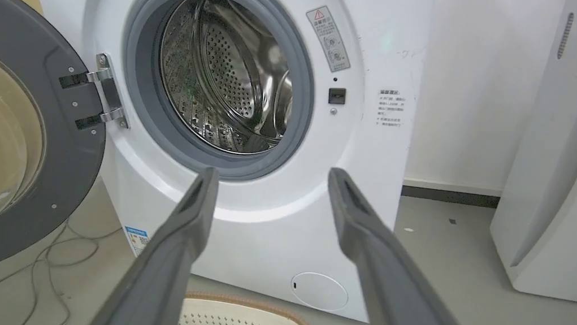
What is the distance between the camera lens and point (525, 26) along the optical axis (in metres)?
0.673

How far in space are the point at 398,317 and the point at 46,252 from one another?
108.1 centimetres

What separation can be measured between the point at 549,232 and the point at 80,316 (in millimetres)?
1018

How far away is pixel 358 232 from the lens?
0.275ft

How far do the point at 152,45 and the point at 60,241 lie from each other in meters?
0.769

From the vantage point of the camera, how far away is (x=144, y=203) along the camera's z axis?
23.24 inches

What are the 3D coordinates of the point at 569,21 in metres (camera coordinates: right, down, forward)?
(0.500, -0.250, 0.496)

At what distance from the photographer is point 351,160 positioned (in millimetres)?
405

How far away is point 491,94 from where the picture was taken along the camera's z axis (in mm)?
759

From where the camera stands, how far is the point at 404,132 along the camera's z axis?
14.29 inches

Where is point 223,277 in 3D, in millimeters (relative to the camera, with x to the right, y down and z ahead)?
(-150, 266, 632)

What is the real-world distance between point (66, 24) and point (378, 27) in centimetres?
49.8

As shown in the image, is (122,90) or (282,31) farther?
(122,90)

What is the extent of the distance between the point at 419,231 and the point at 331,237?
47.2 centimetres

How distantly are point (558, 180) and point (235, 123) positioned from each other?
764 mm

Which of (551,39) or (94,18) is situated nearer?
(94,18)

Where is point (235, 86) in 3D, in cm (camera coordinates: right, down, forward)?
(-16.0, -23.0, 82.8)

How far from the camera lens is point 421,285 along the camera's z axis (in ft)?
0.224

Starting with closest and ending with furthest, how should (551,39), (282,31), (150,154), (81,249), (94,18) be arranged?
(282,31) < (94,18) < (150,154) < (551,39) < (81,249)

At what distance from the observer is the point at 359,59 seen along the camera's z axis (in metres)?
0.349

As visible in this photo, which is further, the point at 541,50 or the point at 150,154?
the point at 541,50

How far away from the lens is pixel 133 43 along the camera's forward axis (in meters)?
0.436

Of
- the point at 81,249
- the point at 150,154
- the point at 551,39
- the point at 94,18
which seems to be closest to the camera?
the point at 94,18
